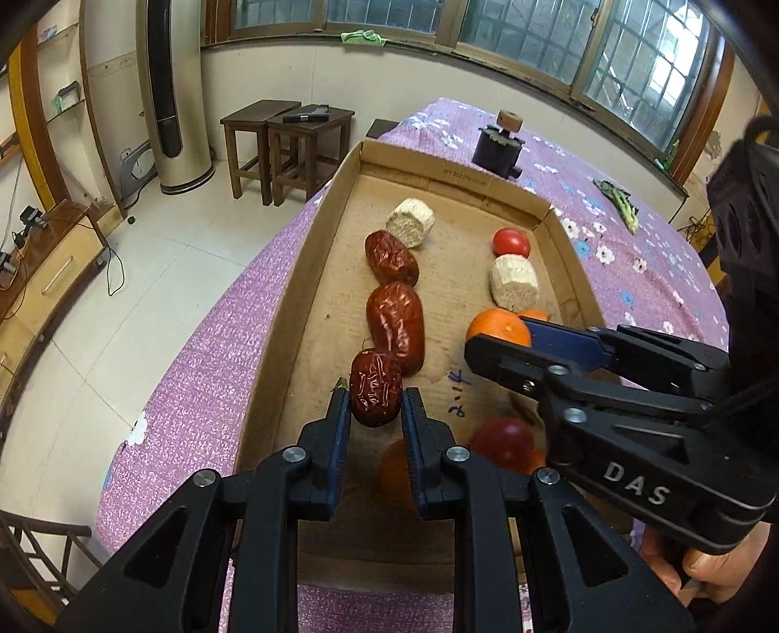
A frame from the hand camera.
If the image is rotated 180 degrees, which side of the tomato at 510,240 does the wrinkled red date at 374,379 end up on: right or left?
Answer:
right
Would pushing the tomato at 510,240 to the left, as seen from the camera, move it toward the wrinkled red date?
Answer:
yes
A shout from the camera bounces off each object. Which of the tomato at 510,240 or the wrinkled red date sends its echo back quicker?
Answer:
the wrinkled red date
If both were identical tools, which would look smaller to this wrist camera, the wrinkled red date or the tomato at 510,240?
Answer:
the tomato
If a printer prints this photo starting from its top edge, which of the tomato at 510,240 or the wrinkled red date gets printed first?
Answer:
the tomato
